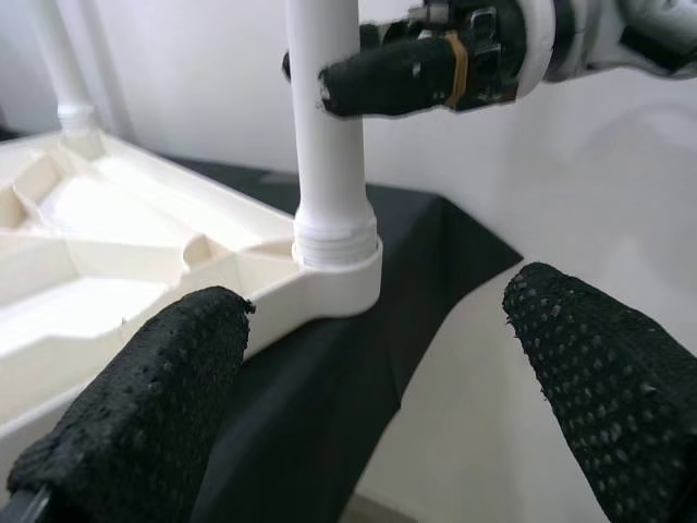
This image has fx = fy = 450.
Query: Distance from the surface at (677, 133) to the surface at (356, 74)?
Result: ~28.8 cm.
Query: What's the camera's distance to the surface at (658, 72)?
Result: ~22.9 cm.
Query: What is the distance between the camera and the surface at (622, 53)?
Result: ~23.3 cm.
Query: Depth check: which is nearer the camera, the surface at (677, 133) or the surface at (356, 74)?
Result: The surface at (356, 74).
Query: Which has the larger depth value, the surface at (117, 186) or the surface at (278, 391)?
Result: The surface at (117, 186).
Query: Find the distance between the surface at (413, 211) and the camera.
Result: ~42.4 cm.
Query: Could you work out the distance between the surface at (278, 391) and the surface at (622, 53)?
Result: ~25.4 cm.
